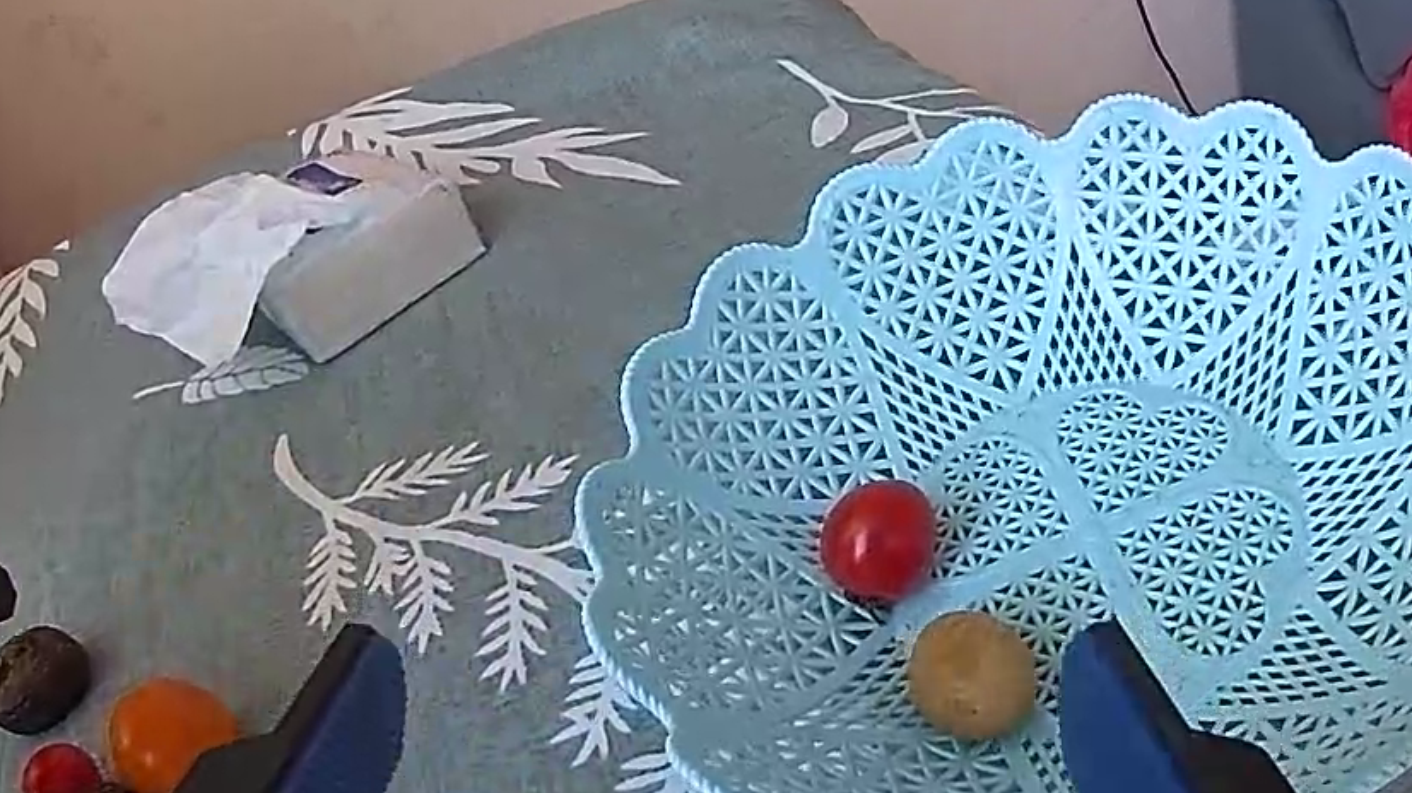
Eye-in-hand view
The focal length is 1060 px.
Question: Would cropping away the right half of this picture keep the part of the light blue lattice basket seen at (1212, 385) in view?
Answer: No.

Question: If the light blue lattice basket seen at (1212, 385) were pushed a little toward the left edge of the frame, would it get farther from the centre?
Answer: No.

